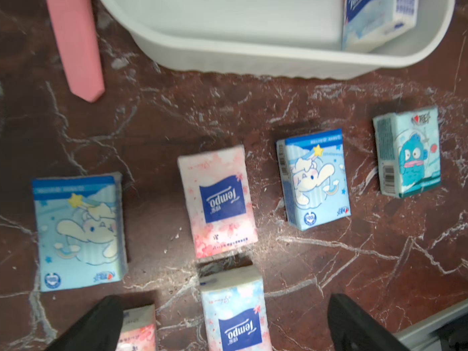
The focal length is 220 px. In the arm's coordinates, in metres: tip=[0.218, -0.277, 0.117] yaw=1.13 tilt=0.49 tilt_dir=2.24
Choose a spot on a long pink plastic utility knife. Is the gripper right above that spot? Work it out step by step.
Long pink plastic utility knife: pixel (61, 5)
Where the gripper would land: (201, 243)
Gap right in the picture: about -0.097 m
Gap up in the picture: about 0.163 m
Picture right, in the arm's axes = (cos(yaw), sin(yaw)) = (cos(1.13), sin(1.13)) = (0.427, 0.904)
Picture up, in the arm's axes = (-sin(yaw), cos(yaw)) = (-0.904, 0.427)
Move = gap right * picture right + gap up * picture up = -0.097 * (0.427, 0.904) + 0.163 * (-0.904, 0.427) = (-0.189, -0.018) m
New position = tip + move = (0.218, -0.277) + (-0.189, -0.018) = (0.029, -0.295) m
Length of the move = sqrt((-0.189)^2 + (-0.018)^2) = 0.190 m
Lined up (within 0.02 m)? 0.190 >= 0.02, so no
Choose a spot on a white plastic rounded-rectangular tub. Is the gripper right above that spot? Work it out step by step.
White plastic rounded-rectangular tub: pixel (239, 25)
Where the gripper would land: (201, 243)
Gap right in the picture: about 0.037 m
Gap up in the picture: about 0.168 m
Picture right, in the arm's axes = (cos(yaw), sin(yaw)) = (cos(1.13), sin(1.13)) = (0.427, 0.904)
Picture up, in the arm's axes = (-sin(yaw), cos(yaw)) = (-0.904, 0.427)
Move = gap right * picture right + gap up * picture up = 0.037 * (0.427, 0.904) + 0.168 * (-0.904, 0.427) = (-0.136, 0.105) m
New position = tip + move = (0.218, -0.277) + (-0.136, 0.105) = (0.082, -0.172) m
Length of the move = sqrt((-0.136)^2 + 0.105^2) = 0.172 m
Lined up (within 0.02 m)? 0.172 >= 0.02, so no
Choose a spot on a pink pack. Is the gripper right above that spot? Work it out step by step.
Pink pack: pixel (212, 171)
Where the gripper would land: (201, 243)
Gap right in the picture: about 0.009 m
Gap up in the picture: about 0.051 m
Picture right, in the arm's axes = (cos(yaw), sin(yaw)) = (cos(1.13), sin(1.13)) = (0.427, 0.904)
Picture up, in the arm's axes = (-sin(yaw), cos(yaw)) = (-0.904, 0.427)
Move = gap right * picture right + gap up * picture up = 0.009 * (0.427, 0.904) + 0.051 * (-0.904, 0.427) = (-0.042, 0.030) m
New position = tip + move = (0.218, -0.277) + (-0.042, 0.030) = (0.176, -0.247) m
Length of the move = sqrt((-0.042)^2 + 0.030^2) = 0.052 m
Lined up (within 0.02 m)? 0.052 >= 0.02, so no
